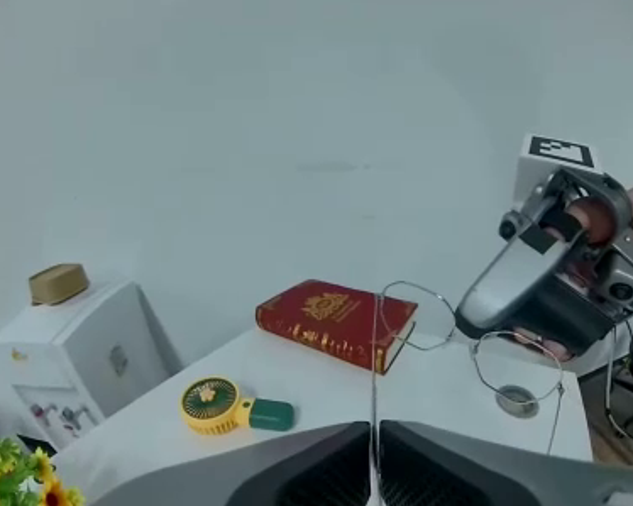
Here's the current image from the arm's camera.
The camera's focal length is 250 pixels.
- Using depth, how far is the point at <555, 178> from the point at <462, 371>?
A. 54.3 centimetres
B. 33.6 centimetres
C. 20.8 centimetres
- B
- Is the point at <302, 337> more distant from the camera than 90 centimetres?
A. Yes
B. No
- B
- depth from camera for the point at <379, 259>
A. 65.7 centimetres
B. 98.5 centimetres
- A
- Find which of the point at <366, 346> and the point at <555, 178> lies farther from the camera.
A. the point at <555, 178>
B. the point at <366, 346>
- B
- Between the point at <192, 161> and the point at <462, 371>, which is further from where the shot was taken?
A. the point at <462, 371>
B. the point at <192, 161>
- B
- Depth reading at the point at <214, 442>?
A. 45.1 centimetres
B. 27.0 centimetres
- B
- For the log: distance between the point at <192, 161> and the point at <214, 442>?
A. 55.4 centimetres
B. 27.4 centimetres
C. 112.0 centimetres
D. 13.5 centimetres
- A
